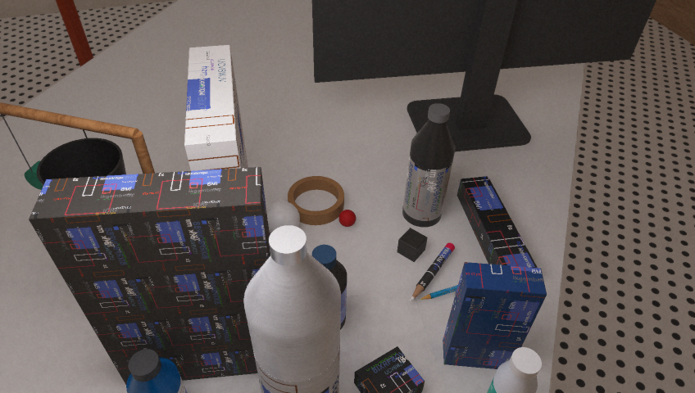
What depth does the camera see the spot at pixel 399,391 at? (Unit: inches) Digits only. -> 24.5
Of the box at 161,262 and the bottle at 429,169, which is a longer way from the camera? -> bottle
What's the range from the camera to the spot at pixel 663,371? (Unit: inches) Digits only. -> 65.4
What's the distance between the bottle at 429,169 and the box at 161,262? (Unit: inches) Digits only. -> 16.5
How far away does the spot at pixel 188,148 sit from the point where this was shot? (Unit: inches) Digits only. -> 22.0
